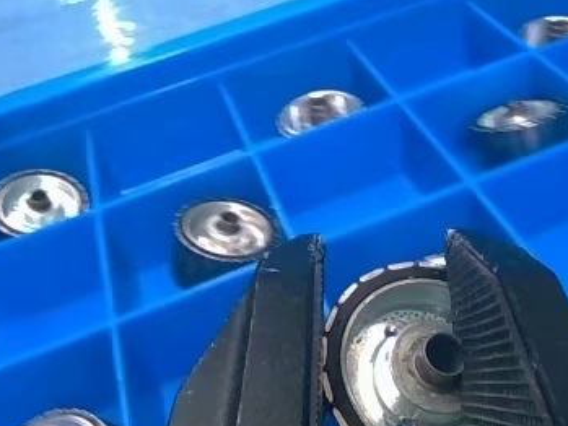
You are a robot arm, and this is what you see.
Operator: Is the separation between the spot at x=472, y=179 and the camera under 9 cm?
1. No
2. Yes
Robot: 1
